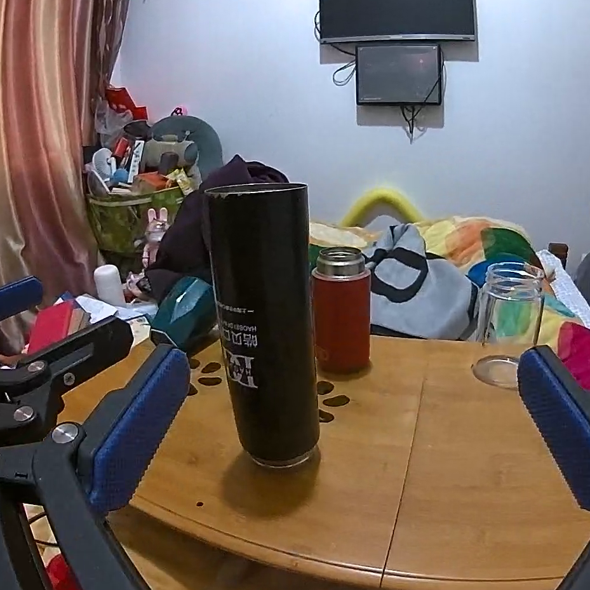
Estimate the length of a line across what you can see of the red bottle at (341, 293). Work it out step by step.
True span ≈ 13.2 cm
Opposite edges: (341, 246), (341, 373)
Span in the image = 373 - 246 = 127 px
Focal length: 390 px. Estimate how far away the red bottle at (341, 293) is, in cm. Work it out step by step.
Distance = focal length * true span / span in the image = 390 * 13.2 / 127 = 40.5 cm
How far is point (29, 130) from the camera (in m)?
1.352
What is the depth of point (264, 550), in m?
0.181
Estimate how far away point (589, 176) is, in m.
1.637
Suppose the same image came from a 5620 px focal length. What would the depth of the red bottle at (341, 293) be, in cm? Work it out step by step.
Distance = focal length * true span / span in the image = 5620 * 13.2 / 127 = 584.1 cm
